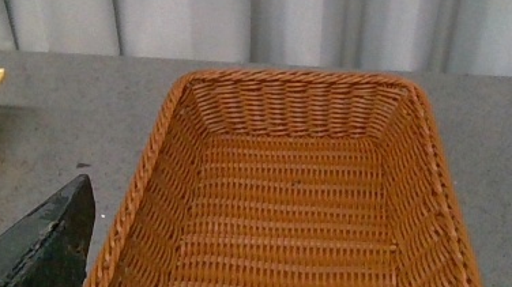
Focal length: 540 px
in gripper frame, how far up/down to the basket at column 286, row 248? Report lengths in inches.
10.4 down
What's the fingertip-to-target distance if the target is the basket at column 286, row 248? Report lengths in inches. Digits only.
13.5
